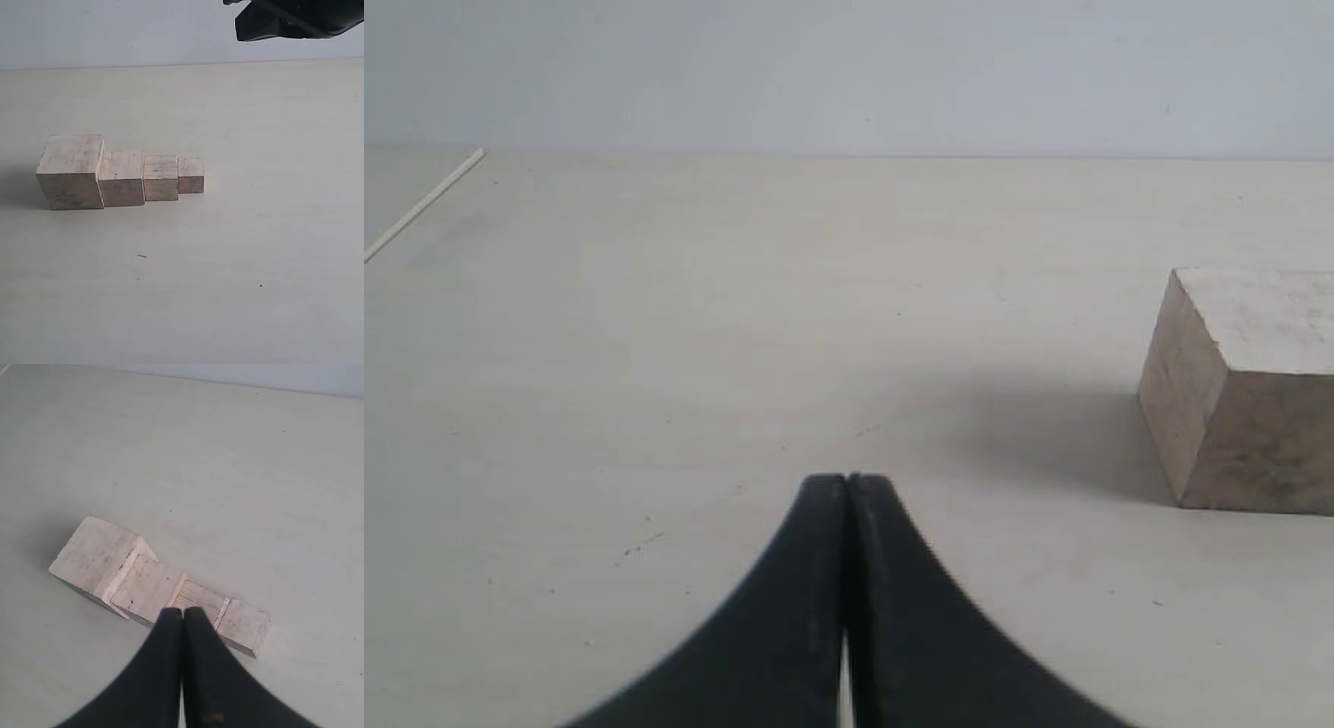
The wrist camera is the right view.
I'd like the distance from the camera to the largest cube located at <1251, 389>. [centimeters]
Roughly 28.5 cm.
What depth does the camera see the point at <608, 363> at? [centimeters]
Roughly 42.7 cm.
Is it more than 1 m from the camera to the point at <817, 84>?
No.
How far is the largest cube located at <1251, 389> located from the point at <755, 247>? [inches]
Roughly 13.4 in.
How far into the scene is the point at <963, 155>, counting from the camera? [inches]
Roughly 25.9 in.
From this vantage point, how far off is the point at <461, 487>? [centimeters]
Roughly 35.7 cm.
